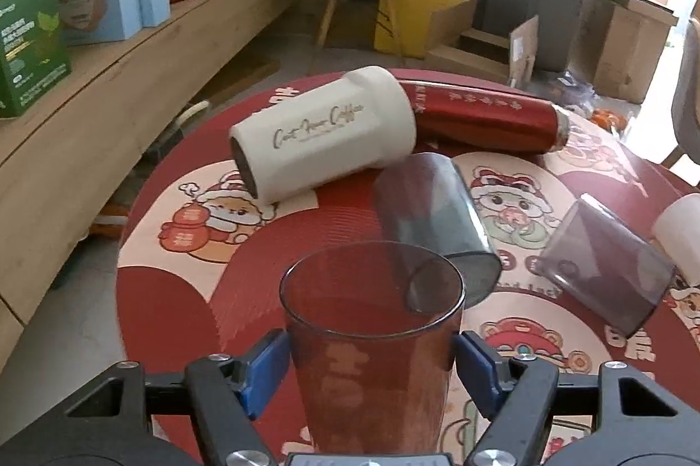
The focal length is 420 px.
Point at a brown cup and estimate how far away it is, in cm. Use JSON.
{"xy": [371, 352], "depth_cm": 11.5}
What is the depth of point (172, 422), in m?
0.201
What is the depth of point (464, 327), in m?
0.262
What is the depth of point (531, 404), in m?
0.077
